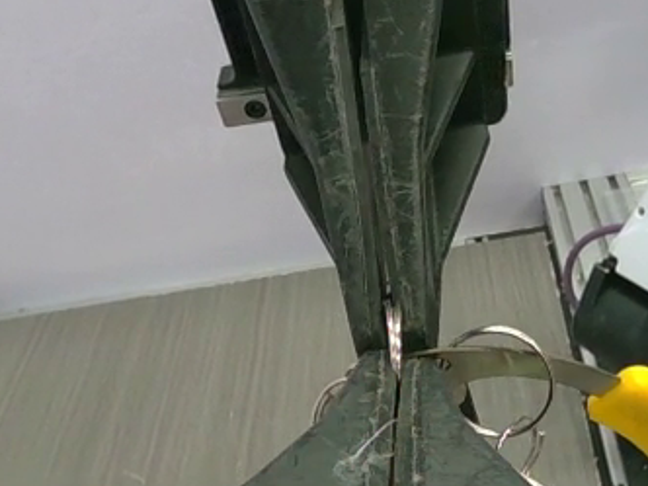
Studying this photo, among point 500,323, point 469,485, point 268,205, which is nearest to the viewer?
point 469,485

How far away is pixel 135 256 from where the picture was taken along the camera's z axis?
2.954 feet

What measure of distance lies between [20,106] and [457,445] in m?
0.78

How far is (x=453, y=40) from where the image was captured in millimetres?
176

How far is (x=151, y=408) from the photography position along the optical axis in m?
0.72

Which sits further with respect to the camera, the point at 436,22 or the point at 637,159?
the point at 637,159

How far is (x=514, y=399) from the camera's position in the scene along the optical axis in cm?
61.4

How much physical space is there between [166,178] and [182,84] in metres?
0.11

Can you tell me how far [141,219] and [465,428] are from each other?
2.618ft

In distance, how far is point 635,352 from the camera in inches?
18.49

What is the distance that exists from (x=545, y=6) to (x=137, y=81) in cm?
38.9

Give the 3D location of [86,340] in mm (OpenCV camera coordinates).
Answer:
(-248, 104, 829)

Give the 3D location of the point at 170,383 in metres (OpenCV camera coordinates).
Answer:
(-0.145, 0.135, 0.742)

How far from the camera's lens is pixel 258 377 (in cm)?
71.6

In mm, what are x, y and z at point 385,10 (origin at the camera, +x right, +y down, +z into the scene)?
(12, -44, 147)

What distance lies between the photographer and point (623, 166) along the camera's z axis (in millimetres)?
783

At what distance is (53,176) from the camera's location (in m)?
0.84

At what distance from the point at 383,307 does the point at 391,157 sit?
29 mm

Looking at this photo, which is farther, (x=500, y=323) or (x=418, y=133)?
(x=500, y=323)

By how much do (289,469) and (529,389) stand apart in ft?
1.85

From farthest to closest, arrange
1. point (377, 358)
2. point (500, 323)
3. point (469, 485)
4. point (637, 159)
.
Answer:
1. point (637, 159)
2. point (500, 323)
3. point (377, 358)
4. point (469, 485)

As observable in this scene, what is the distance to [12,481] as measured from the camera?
0.70 m

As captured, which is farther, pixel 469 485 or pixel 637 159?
pixel 637 159
